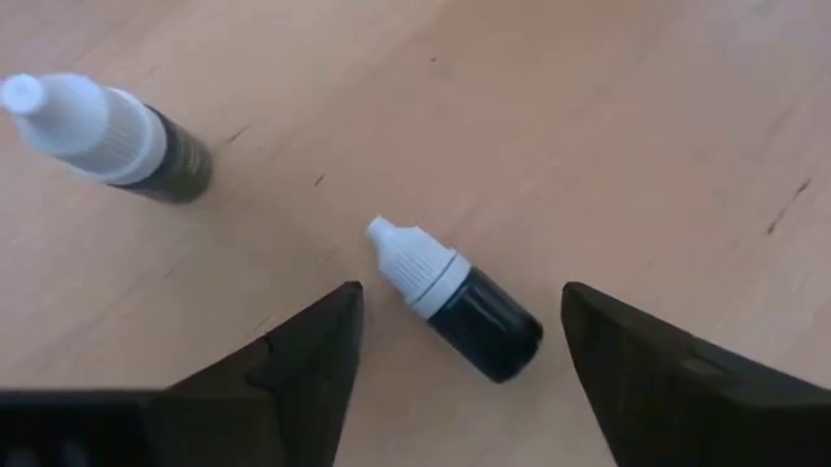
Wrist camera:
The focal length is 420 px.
You're looking through the wrist camera. How would you move to aim straight at the white cap at pixel <421, 267> in meters?
0.009 metres to the left; 0.014 metres up

